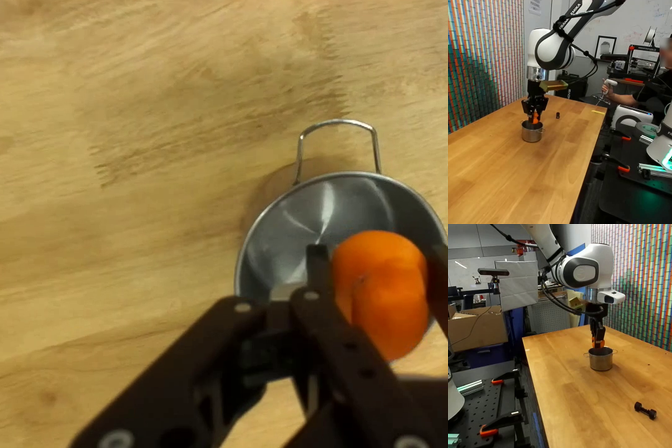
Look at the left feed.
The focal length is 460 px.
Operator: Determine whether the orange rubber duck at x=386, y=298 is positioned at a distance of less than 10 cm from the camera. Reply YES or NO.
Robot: NO
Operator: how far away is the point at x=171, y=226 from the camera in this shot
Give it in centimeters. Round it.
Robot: About 26 cm
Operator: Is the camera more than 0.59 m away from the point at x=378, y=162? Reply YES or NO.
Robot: NO
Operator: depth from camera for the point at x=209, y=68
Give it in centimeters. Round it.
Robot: About 23 cm
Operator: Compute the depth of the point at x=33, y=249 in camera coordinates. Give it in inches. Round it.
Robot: About 10 in
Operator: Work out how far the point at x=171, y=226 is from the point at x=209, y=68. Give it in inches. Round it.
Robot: About 3 in
